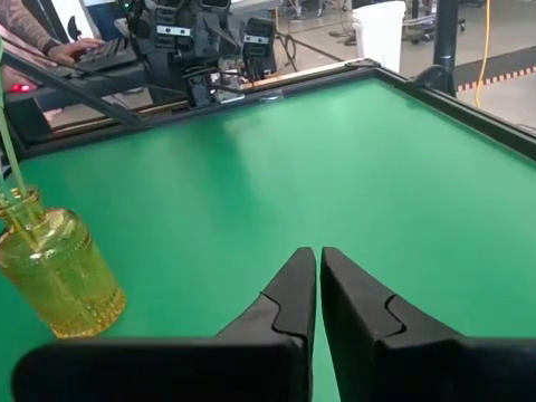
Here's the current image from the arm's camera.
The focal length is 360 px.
- Taking image rows numbered from the bottom, is the row of the green stem located at (22, 188) minus the row of the yellow vase located at (47, 255) positive or negative?
- Positive
- Would a person facing the camera need to reach to their right to get the yellow vase located at (47, 255)?
- Yes
- Which way, right or left, should the robot turn its wrist to bring the yellow vase located at (47, 255) to the middle of the picture?
- Left
